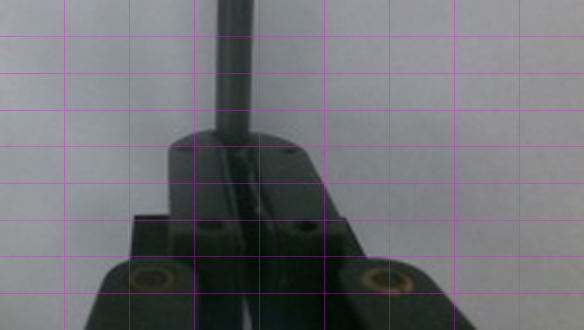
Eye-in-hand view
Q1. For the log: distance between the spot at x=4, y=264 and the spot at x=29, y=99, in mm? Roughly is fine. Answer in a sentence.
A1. The distance of the spot at x=4, y=264 from the spot at x=29, y=99 is about 35 mm.

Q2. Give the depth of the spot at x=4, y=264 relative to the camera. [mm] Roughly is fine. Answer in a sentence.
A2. The camera's distance to the spot at x=4, y=264 comes out to 118 mm.

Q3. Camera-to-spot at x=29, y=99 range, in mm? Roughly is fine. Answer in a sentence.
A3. The distance between the lens and the spot at x=29, y=99 is 113 mm.

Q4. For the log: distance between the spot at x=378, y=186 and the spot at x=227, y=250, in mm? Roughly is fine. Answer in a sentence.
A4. The distance of the spot at x=378, y=186 from the spot at x=227, y=250 is about 55 mm.

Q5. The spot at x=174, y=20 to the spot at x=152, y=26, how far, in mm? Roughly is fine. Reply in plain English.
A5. Straight-line distance, the spot at x=174, y=20 to the spot at x=152, y=26: 4 mm.

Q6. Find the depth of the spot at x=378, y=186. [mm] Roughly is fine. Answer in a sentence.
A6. The camera's distance to the spot at x=378, y=186 comes out to 120 mm.

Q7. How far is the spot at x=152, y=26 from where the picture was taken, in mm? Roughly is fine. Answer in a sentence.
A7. The estimated depth of the spot at x=152, y=26 from the camera is 113 mm.

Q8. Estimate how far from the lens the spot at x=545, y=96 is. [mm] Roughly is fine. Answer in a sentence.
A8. The camera sees the spot at x=545, y=96 at a depth of 119 mm.

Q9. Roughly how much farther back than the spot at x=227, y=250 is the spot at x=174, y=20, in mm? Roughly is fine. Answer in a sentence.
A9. The extra depth of the spot at x=174, y=20 over the spot at x=227, y=250 is 42 mm.

